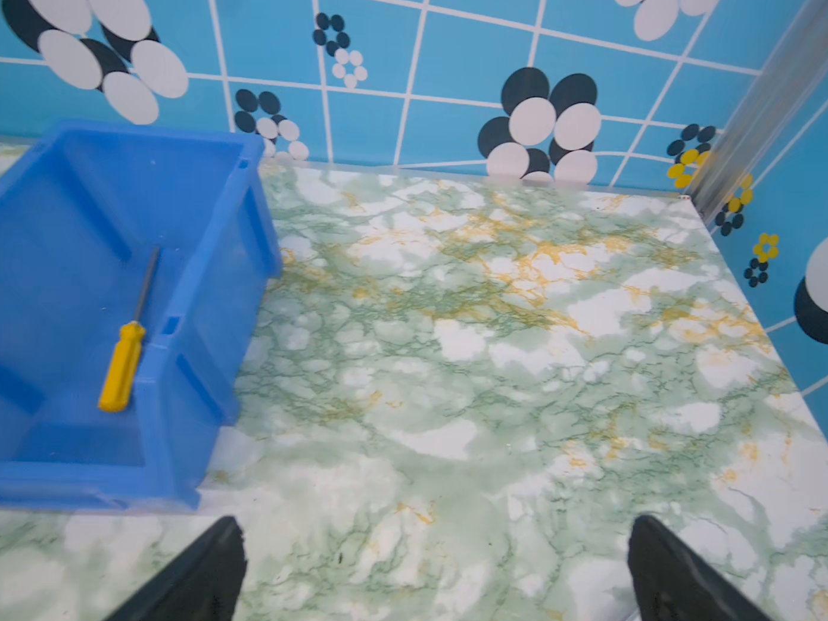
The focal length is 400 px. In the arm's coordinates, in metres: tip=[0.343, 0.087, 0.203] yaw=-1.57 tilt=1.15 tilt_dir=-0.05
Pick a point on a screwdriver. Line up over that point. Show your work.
Screwdriver: pixel (127, 350)
Where the gripper would land: (389, 610)
Gap right in the image ≈ -0.199 m
Gap up in the image ≈ 0.146 m
Image right, in the arm's axes = (cos(yaw), sin(yaw)) = (cos(-1.57), sin(-1.57)) = (0.001, -1.000)
Image up, in the arm's axes = (-sin(yaw), cos(yaw)) = (1.000, 0.001)
Move = gap right × image right + gap up × image up = -0.199 × (0.001, -1.000) + 0.146 × (1.000, 0.001) = (0.146, 0.199) m
Target = tip + move = (0.343, 0.087) + (0.146, 0.199) = (0.489, 0.286) m
Distance to move = √(0.146² + 0.199²) = 0.247 m
Lined up already (within 0.02 m)? 0.247 ≥ 0.02, so no
